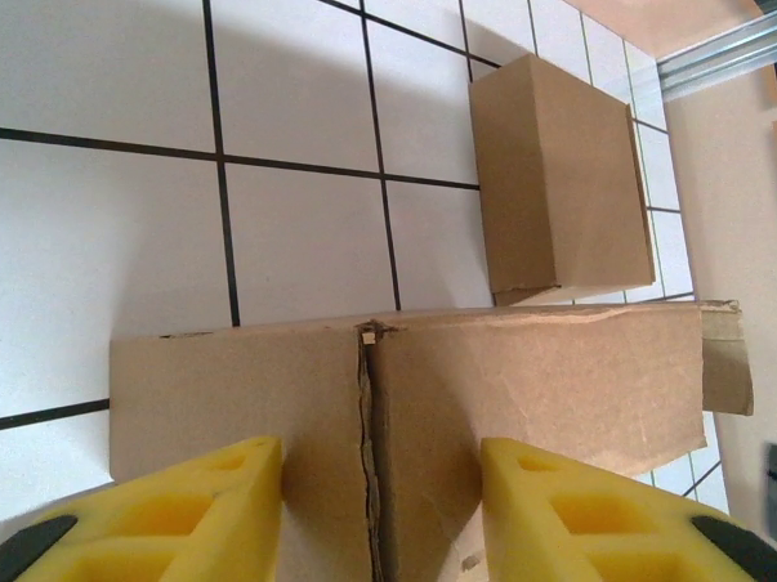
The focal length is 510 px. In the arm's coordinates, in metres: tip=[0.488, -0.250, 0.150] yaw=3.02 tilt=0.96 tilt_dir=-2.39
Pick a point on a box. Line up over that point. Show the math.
Box: at (559, 177)
Spot straight below the gripper: (377, 461)
Error right in the picture ≈ 0.231 m
Error up in the picture ≈ 0.146 m
Picture right, in the arm's axes = (cos(yaw), sin(yaw)) = (cos(3.02), sin(3.02)) = (-0.993, 0.121)
Picture up, in the arm's axes = (-sin(yaw), cos(yaw)) = (-0.121, -0.993)
Move = error right · picture right + error up · picture up = 0.231 · (-0.993, 0.121) + 0.146 · (-0.121, -0.993) = (-0.247, -0.117) m
Goal = tip + move = (0.488, -0.250) + (-0.247, -0.117) = (0.241, -0.367) m
Length of the move = √((-0.247)² + (-0.117)²) = 0.273 m
Already lined up (within 0.02 m)? 0.273 ≥ 0.02, so no
